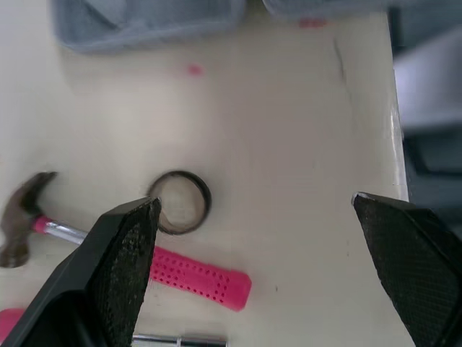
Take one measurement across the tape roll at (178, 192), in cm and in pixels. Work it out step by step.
True size ≈ 3.9 cm
Endpoints: (171, 171), (191, 230)
Size in pixels = √((191 − 171)² + (230 − 171)²) = 62 px
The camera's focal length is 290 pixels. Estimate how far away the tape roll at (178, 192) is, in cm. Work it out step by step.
Distance from the camera = focal length × true size ÷ size in pixels = 290 × 3.9 ÷ 62 = 18.2 cm
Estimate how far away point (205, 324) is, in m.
0.191
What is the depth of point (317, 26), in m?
0.171
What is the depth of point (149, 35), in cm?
17.7
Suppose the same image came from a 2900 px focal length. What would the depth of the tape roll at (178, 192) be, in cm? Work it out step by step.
Distance from the camera = focal length × true size ÷ size in pixels = 2900 × 3.9 ÷ 62 = 182.4 cm
